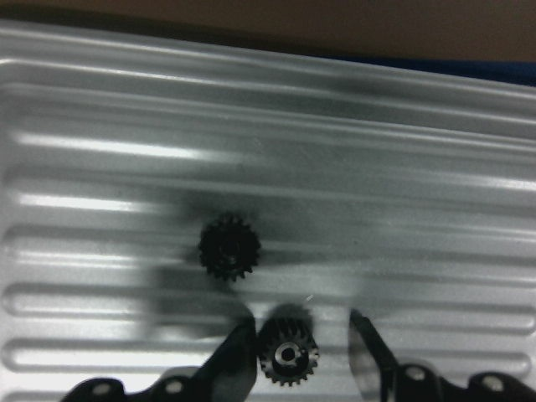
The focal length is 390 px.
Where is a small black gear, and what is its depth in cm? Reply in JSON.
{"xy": [229, 246], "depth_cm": 13.2}
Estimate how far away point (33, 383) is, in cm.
13.8
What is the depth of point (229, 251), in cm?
13.2
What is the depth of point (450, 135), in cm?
14.8
